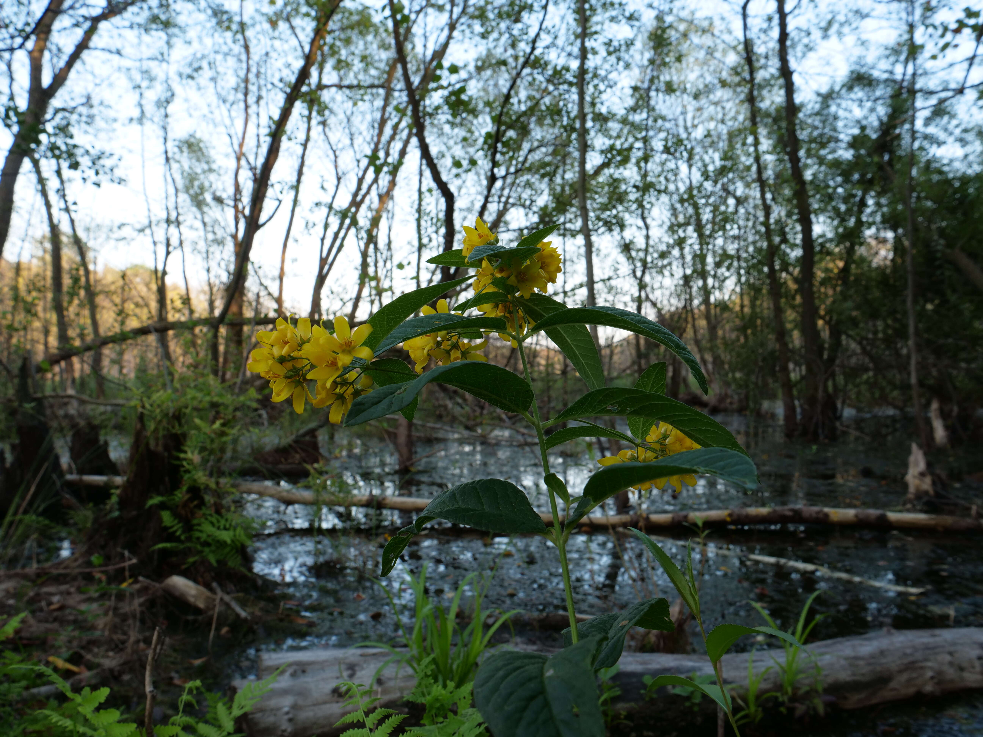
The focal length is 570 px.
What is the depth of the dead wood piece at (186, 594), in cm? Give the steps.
Edges: (165, 579), (215, 606)
Physical span ~ 27.2 cm
Span in the image = sqrt((215 - 165)**2 + (606 - 579)**2) = 57 px
Distance = focal length * physical span / span in the image = 570 * 27.2 / 57 = 272.0 cm
